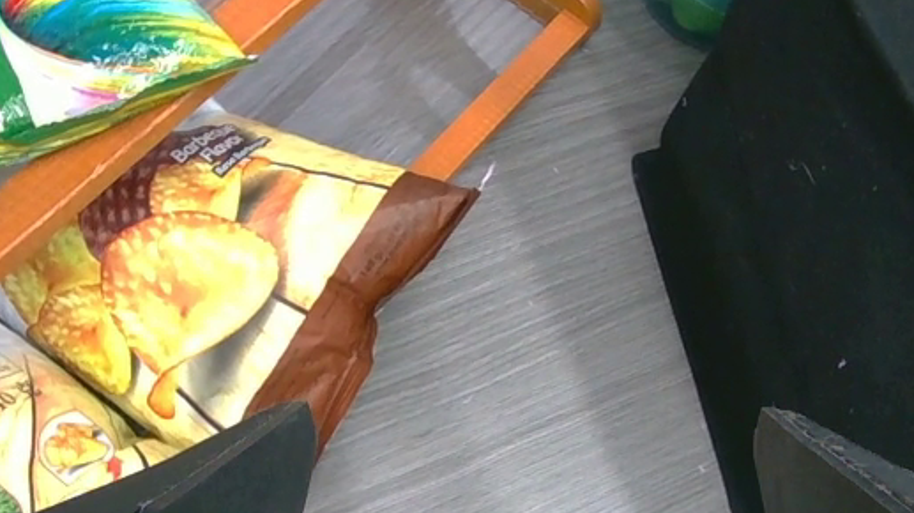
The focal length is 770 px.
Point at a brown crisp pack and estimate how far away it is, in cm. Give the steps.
Location: (200, 298)
Edges: (131, 417), (299, 136)
Size in the image = sqrt((299 - 131)**2 + (417 - 136)**2) = 327 px
Physical size ~ 14.2 cm
Depth = focal length * physical size / size in the image = 770 * 14.2 / 327 = 33.4 cm
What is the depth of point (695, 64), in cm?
49.0
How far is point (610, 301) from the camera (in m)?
0.431
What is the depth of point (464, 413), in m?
0.400
